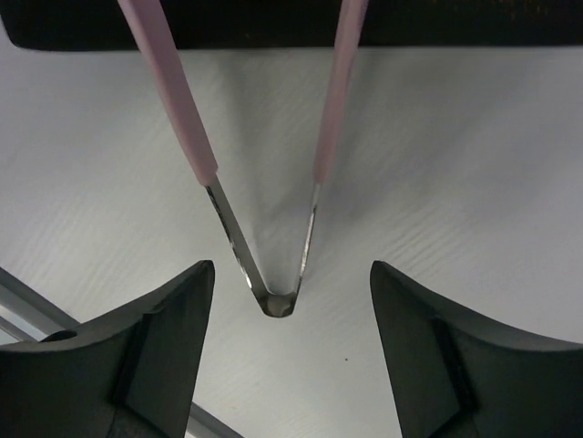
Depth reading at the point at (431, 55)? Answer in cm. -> Maybe 14 cm.
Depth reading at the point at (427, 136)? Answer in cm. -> Maybe 15 cm.
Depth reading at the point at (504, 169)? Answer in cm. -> Maybe 15 cm.
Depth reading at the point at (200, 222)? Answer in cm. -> Maybe 18 cm.
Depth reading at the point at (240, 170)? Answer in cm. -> Maybe 16 cm.
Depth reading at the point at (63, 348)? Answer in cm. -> Maybe 6 cm.
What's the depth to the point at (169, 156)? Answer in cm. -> Depth: 16 cm.
